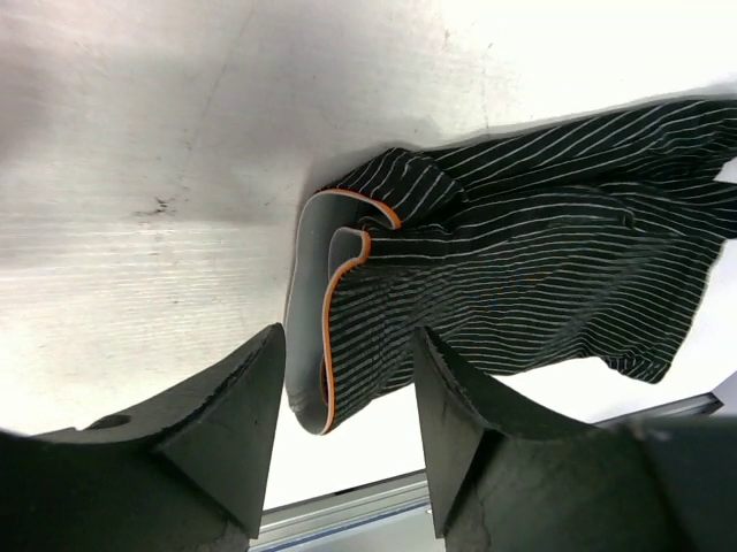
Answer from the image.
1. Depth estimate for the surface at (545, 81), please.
0.175 metres
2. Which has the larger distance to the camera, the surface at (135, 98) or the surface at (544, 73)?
the surface at (544, 73)
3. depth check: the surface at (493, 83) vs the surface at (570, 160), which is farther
the surface at (570, 160)
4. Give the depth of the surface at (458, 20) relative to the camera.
0.147 metres
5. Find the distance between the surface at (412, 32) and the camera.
0.144 metres
